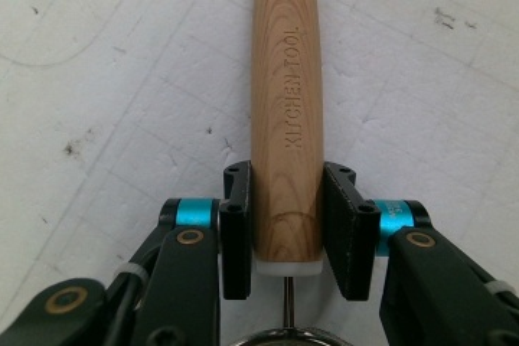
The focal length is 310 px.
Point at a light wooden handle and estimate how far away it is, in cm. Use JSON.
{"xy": [287, 77], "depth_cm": 8.9}
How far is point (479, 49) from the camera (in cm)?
11.4
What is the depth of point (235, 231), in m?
0.071
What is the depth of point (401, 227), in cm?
7.2
